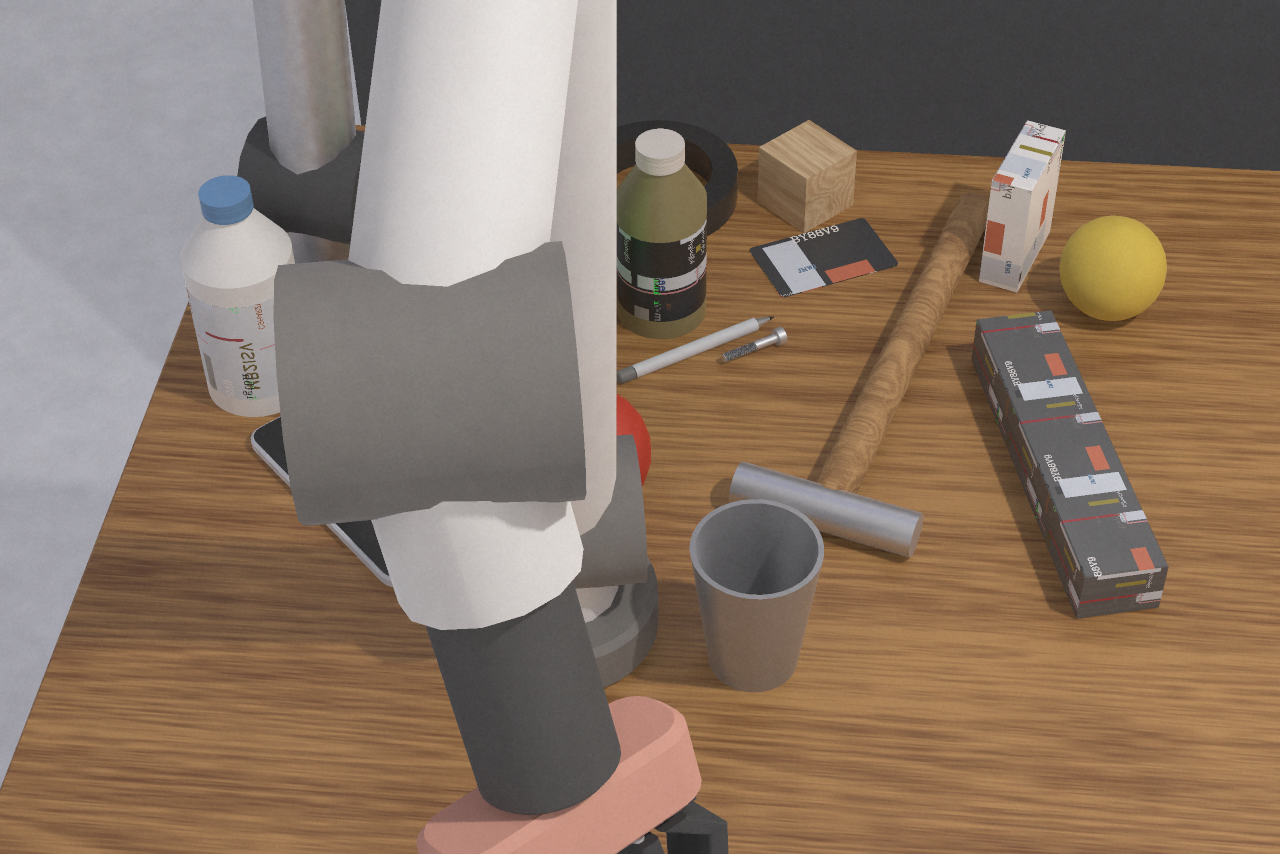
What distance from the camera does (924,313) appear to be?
132.7cm

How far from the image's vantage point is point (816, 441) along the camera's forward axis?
1.283 m

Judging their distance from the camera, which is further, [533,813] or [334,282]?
[533,813]

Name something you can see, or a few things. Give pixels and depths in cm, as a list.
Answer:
- cube [806,176]: 139.3 cm

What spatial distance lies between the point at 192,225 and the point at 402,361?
2326 mm

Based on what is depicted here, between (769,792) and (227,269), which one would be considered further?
(227,269)

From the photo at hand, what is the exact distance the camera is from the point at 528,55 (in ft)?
2.076

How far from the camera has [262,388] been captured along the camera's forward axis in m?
1.290

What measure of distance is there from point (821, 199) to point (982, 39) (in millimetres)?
431

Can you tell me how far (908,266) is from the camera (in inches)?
55.04

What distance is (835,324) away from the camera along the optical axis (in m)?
1.358

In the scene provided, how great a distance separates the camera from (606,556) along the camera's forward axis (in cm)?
108.8

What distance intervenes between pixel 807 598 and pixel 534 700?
445mm

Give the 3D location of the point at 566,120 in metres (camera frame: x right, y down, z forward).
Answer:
(-0.028, -0.118, 0.812)

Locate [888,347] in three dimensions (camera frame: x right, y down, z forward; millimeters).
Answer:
(154, -49, 1307)

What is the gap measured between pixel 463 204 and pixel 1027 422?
0.683m

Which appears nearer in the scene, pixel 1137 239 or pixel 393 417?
pixel 393 417

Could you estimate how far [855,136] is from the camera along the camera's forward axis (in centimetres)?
185.7
